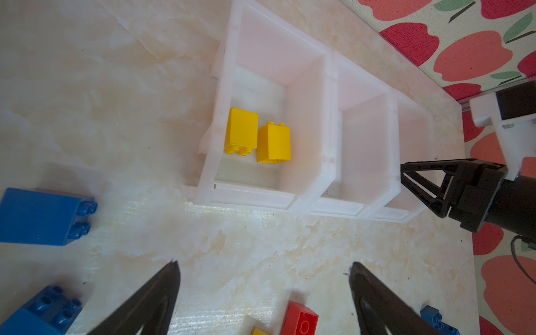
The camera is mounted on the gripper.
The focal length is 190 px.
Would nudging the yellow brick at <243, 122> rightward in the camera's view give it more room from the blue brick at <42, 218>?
yes
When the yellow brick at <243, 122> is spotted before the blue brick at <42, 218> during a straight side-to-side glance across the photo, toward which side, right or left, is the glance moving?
left
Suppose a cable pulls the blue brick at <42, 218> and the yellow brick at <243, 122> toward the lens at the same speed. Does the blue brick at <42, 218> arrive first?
yes
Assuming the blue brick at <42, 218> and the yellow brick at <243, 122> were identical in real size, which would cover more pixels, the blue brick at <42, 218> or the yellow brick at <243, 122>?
the blue brick
